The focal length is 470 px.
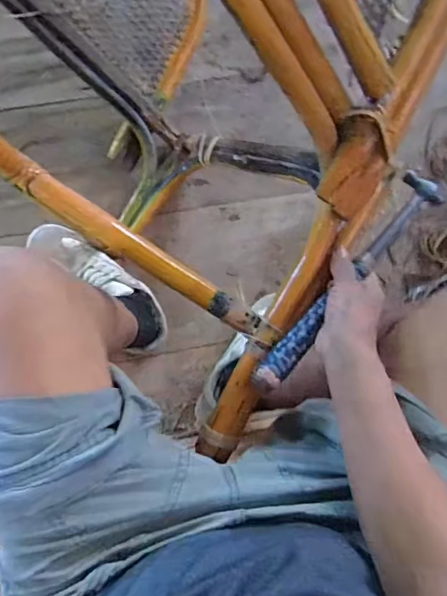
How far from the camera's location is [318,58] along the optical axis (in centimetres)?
39.7

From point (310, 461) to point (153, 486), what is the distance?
0.150 metres

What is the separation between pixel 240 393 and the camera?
1.617ft

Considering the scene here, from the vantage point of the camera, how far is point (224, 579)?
314 mm

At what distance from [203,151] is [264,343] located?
1.310 feet

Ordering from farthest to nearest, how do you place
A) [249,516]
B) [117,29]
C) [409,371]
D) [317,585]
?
[117,29] > [409,371] > [249,516] > [317,585]

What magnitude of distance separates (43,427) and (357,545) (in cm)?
26.9

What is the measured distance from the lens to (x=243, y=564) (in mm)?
320

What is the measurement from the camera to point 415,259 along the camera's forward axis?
0.892m

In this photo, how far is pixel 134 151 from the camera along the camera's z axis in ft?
2.668

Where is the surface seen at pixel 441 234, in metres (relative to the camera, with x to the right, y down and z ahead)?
(0.406, -0.117, 0.865)

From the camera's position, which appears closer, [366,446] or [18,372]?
[18,372]

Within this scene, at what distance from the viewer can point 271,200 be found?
0.862 m

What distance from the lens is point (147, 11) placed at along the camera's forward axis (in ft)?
2.488

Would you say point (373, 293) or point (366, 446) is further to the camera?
point (373, 293)

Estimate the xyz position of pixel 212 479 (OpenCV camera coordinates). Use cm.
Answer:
(-0.9, 15.9, 41.3)

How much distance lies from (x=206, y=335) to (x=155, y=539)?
1.519ft

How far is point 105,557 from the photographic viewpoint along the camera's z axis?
1.233 feet

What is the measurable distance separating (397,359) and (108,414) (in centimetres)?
30.9

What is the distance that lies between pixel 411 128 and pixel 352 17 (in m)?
0.594

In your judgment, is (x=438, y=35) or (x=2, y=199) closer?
(x=438, y=35)

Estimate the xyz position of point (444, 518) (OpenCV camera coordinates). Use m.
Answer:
(0.167, 0.167, 0.350)

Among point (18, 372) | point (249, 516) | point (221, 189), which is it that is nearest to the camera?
point (18, 372)
